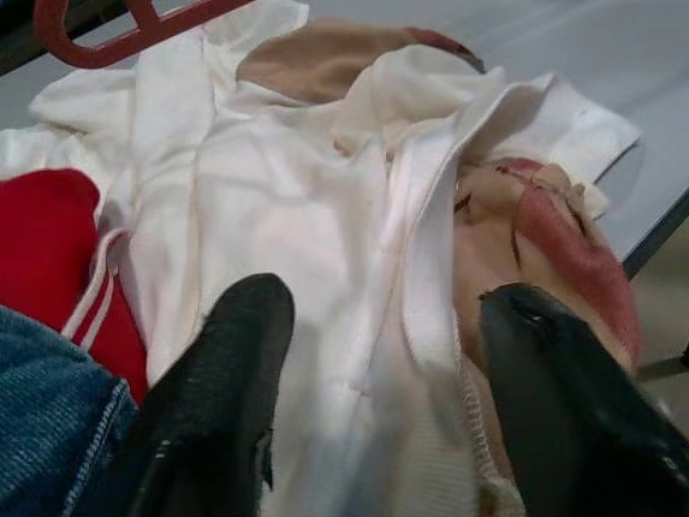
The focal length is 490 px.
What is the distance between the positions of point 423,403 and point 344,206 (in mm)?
80

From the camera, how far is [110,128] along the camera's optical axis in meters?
0.331

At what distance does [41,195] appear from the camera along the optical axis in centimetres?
17.2

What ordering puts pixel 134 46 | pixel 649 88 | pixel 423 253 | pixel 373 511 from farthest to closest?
pixel 649 88, pixel 134 46, pixel 423 253, pixel 373 511

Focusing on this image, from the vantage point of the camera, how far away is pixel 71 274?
16.0 cm

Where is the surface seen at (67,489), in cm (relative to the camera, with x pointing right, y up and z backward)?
(-5.4, -4.5, -9.3)

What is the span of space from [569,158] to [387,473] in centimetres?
15.1

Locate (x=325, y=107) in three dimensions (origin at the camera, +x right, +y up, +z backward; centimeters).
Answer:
(-1.0, 7.8, -25.4)

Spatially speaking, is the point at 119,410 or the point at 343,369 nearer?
the point at 119,410

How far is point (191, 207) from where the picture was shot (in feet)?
0.640

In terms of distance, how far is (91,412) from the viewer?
0.334 feet

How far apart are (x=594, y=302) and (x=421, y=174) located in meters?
0.070

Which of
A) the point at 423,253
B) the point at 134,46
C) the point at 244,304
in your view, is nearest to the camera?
the point at 244,304

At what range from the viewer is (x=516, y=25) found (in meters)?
0.299

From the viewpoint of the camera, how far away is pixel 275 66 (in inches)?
10.81

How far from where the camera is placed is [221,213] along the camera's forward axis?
0.189 metres

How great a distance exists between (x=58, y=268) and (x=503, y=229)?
0.148 metres

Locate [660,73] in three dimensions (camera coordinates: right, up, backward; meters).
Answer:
(0.150, 0.088, -0.232)

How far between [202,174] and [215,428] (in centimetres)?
17.0

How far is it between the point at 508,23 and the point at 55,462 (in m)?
0.322

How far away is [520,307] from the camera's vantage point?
87 millimetres

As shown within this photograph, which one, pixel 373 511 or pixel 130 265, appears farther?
pixel 130 265

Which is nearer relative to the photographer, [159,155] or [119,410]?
[119,410]
